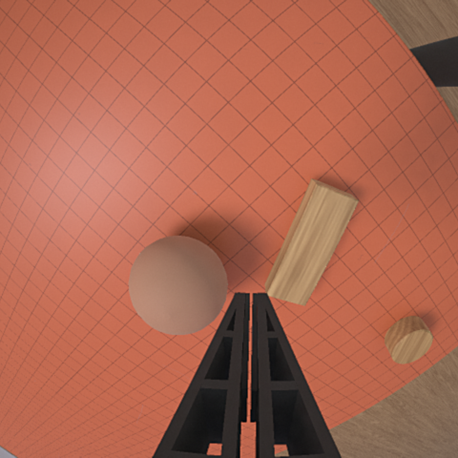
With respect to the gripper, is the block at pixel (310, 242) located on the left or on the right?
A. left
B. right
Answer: B
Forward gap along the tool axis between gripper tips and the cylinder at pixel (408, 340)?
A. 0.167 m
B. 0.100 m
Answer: B
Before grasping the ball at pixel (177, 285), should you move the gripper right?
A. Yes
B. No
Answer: B
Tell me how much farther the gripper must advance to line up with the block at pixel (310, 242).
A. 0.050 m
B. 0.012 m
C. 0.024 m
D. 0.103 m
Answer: D
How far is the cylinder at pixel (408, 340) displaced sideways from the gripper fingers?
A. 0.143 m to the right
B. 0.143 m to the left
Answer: A
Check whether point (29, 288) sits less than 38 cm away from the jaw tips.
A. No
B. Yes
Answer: B
